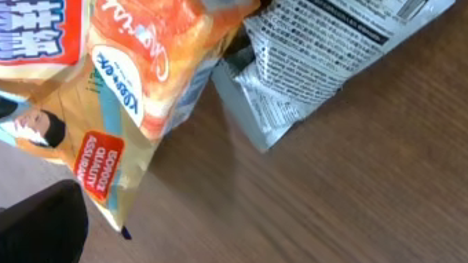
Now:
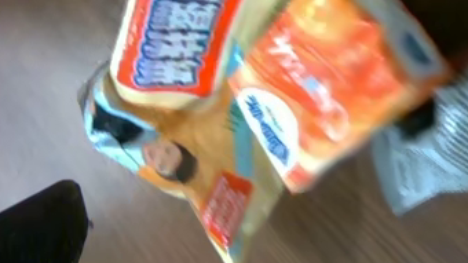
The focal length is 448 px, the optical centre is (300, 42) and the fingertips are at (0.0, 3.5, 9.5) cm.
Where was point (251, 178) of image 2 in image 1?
[121, 135]
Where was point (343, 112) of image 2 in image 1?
[164, 52]
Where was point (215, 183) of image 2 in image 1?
[84, 143]
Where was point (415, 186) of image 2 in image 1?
[270, 122]
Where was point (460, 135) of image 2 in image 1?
[274, 62]
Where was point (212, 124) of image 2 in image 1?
[77, 88]
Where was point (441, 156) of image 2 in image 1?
[263, 84]
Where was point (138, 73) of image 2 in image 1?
out of view
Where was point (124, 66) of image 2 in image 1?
out of view
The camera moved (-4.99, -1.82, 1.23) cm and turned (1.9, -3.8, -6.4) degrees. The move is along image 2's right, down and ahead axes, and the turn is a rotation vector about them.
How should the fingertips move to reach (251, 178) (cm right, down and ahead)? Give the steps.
Same point in image 1: (121, 135)
Lens distortion: small
With the camera's turn undone = (121, 135) rotated by (-1.9, 3.8, 6.4) degrees = (144, 129)
Disparity in x = 144 - 251 = -107 px
Pixels from centre = 144 - 300 = -156 px
Depth = (focal length × move right - pixels from centre × move ahead) / disparity = (448 × (-4.99) - (-156) × 1.23) / (-107) = (-2235.52 - (-191.88)) / (-107) = -2043.64 / (-107) = 19.1 cm
Right of the camera = (x - centre x) × depth / focal length = (251 - 300) × 19.1 / 448 = -2.1 cm
Down from the camera = (y - centre y) × depth / focal length = (178 - 42) × 19.1 / 448 = 5.8 cm
From the fingertips = (right, down, depth) - fingertips = (-2.1, 5.8, 19.1) - (0.0, 3.5, 9.5) = (-2.1, 2.3, 9.6) cm
Between the fingers? no
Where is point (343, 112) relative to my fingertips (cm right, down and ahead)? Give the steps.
Same point in image 1: (164, 52)
Lens distortion: small
With the camera's turn undone = (164, 52) rotated by (-1.9, 3.8, 6.4) degrees = (195, 53)
Disparity in x = 195 - 343 = -148 px
Pixels from centre = 195 - 300 = -105 px
Depth = (focal length × move right - pixels from centre × move ahead) / disparity = (448 × (-4.99) - (-105) × 1.23) / (-148) = (-2235.52 - (-129.15)) / (-148) = -2106.37 / (-148) = 14.2 cm
Right of the camera = (x - centre x) × depth / focal length = (343 - 300) × 14.2 / 448 = 1.4 cm
Down from the camera = (y - centre y) × depth / focal length = (112 - 42) × 14.2 / 448 = 2.2 cm
From the fingertips = (right, down, depth) - fingertips = (1.4, 2.2, 14.2) - (0.0, 3.5, 9.5) = (1.4, -1.3, 4.7) cm
Between the fingers? no
